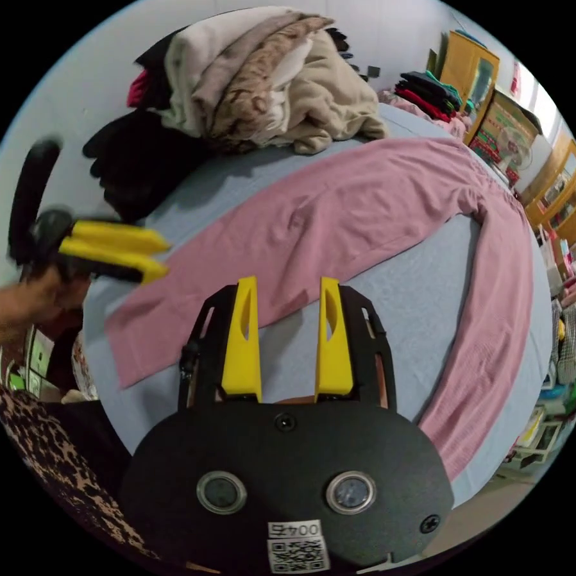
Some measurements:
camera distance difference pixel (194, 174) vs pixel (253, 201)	2.7 inches
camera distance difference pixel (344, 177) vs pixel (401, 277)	2.1 inches
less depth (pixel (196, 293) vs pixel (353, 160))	pixel (196, 293)
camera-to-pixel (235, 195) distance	11.6 inches
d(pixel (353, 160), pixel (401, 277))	10.0 inches
